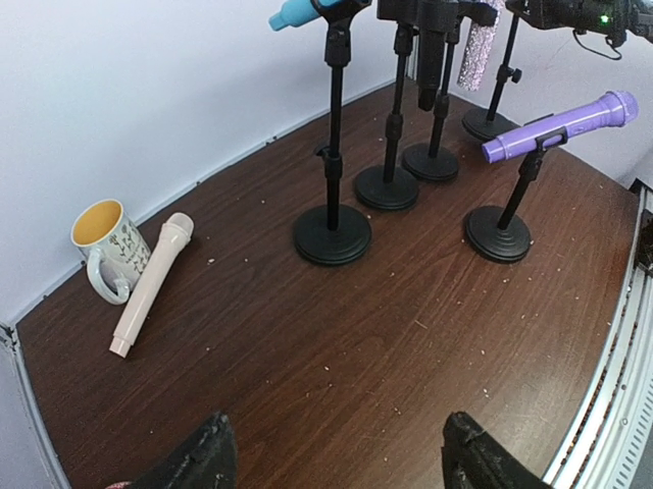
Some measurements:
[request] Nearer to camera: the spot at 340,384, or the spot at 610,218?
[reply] The spot at 340,384.
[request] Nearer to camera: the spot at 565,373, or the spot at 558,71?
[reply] The spot at 565,373.
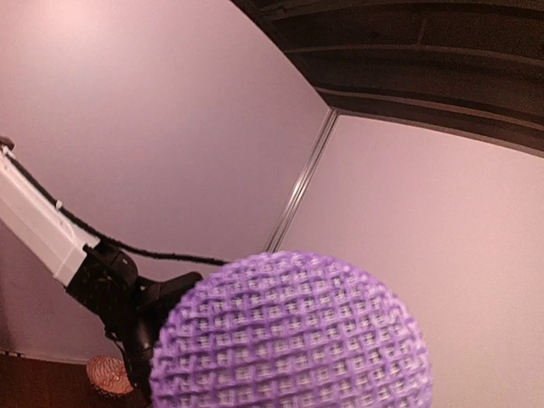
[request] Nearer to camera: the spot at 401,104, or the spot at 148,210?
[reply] The spot at 148,210.
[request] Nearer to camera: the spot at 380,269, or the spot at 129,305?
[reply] The spot at 129,305.
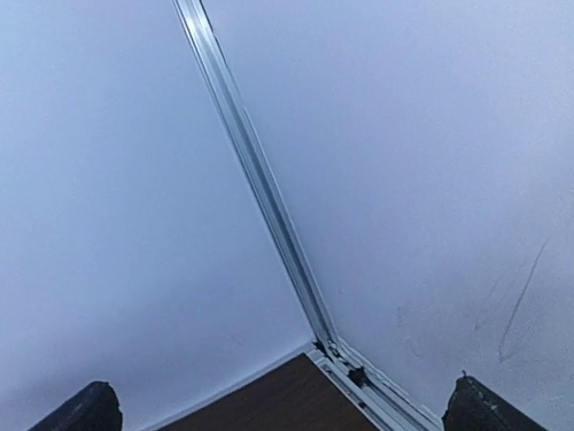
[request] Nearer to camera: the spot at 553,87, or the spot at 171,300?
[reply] The spot at 553,87.
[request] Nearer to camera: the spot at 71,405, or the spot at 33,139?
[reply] The spot at 71,405.
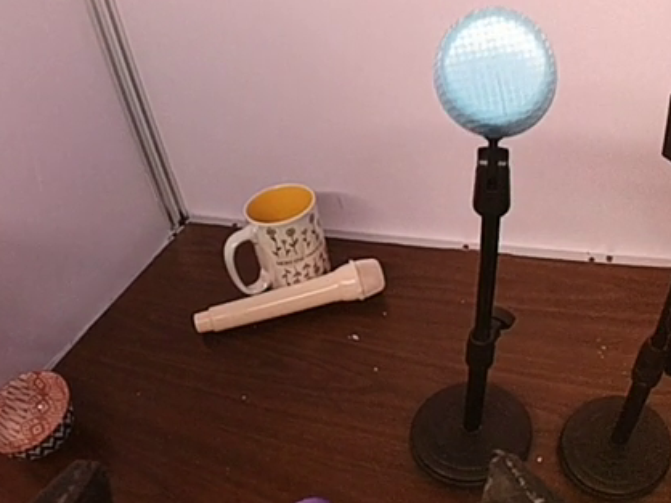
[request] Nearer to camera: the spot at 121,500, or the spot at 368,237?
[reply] The spot at 121,500.
